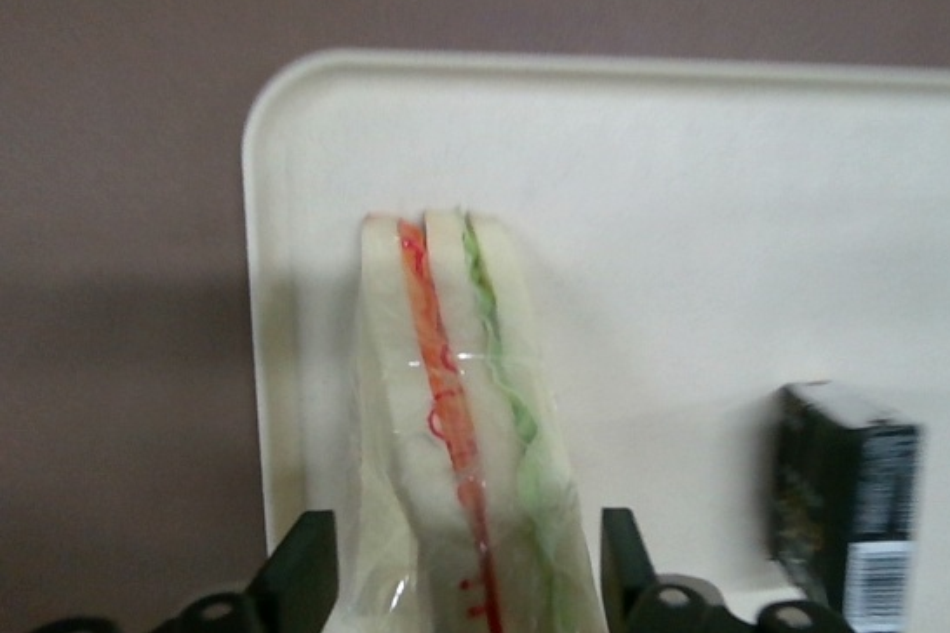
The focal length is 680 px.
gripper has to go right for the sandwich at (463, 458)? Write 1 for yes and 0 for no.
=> 0
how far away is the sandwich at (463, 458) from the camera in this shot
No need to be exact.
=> Approx. 7 inches
